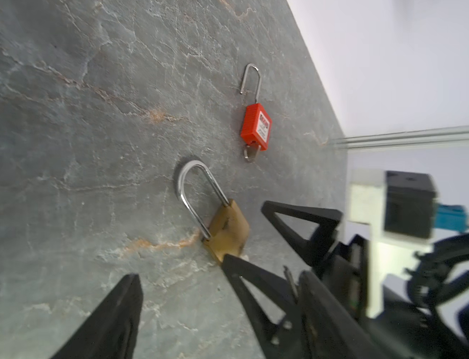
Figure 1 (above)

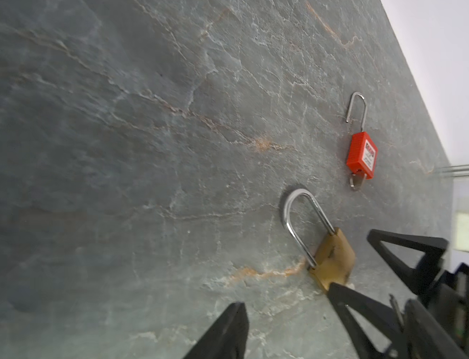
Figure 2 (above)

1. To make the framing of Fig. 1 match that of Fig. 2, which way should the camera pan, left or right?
left
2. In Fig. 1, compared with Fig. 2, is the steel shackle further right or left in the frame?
left
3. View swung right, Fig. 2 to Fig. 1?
yes
